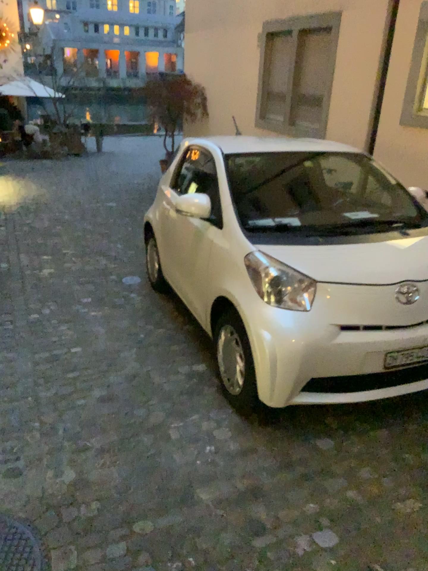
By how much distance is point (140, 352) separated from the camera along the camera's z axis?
341 cm

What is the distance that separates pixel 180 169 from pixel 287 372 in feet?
7.28

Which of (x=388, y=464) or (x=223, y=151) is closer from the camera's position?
(x=388, y=464)

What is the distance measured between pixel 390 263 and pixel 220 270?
0.95 metres

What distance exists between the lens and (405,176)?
360 centimetres

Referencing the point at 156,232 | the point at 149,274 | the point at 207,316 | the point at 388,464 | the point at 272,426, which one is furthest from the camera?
the point at 149,274

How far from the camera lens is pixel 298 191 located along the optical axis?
4.36 m

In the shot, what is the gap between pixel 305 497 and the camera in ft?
7.20

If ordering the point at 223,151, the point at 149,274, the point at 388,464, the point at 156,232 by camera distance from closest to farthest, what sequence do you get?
the point at 388,464
the point at 223,151
the point at 156,232
the point at 149,274

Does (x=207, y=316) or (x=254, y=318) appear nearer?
(x=254, y=318)

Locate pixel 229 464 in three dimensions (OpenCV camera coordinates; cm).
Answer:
(8, 92, 238)

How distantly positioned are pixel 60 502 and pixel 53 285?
8.79ft

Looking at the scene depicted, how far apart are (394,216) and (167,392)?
189 centimetres

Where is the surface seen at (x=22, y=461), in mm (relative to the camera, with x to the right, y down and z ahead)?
(-946, 905, 2363)

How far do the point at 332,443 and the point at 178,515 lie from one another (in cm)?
94

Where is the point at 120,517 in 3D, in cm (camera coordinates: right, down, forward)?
(-40, 103, 207)

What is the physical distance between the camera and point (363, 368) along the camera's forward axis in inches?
101

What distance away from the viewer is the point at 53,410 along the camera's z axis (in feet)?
8.97

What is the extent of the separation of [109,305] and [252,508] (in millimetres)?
2424

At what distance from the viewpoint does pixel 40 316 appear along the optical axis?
3.89 metres

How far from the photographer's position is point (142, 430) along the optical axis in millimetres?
2592

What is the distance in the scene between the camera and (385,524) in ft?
6.78
